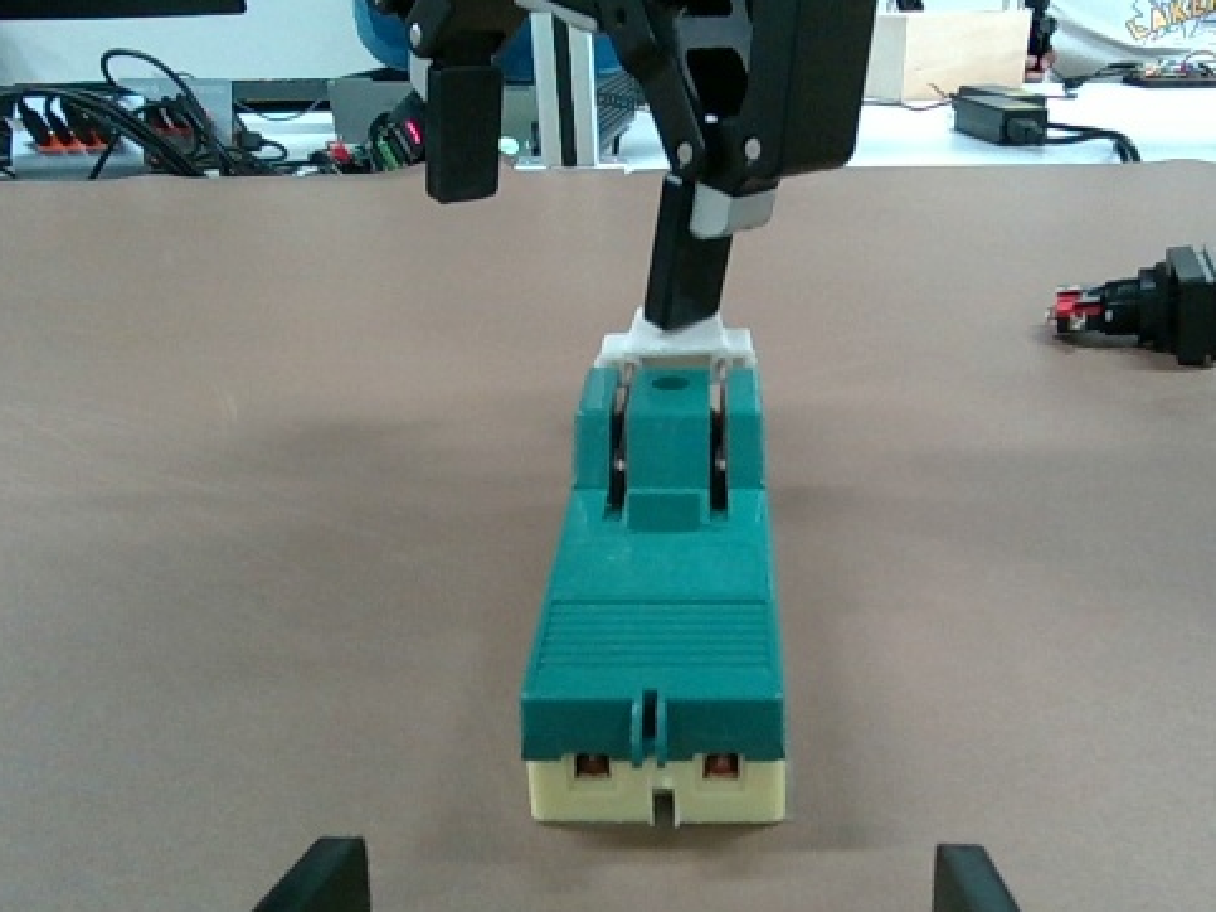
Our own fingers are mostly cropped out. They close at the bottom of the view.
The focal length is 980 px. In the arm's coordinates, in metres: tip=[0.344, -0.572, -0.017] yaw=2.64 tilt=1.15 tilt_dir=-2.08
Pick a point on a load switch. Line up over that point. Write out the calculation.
Load switch: pixel (653, 598)
Where the gripper would land: (649, 901)
Error right in the picture ≈ 0.000 m
Error up in the picture ≈ 0.035 m
Picture right, in the arm's axes = (cos(yaw), sin(yaw)) = (cos(2.64), sin(2.64)) = (-0.877, 0.481)
Picture up, in the arm's axes = (-sin(yaw), cos(yaw)) = (-0.481, -0.877)
Move = error right * picture right + error up * picture up = 0.000 * (-0.877, 0.481) + 0.035 * (-0.481, -0.877) = (-0.017, -0.031) m
New position = tip + move = (0.344, -0.572) + (-0.017, -0.031) = (0.327, -0.603) m
Length of the move = sqrt((-0.017)^2 + (-0.031)^2) = 0.035 m
Already lined up (within 0.02 m)? 0.035 >= 0.02, so no
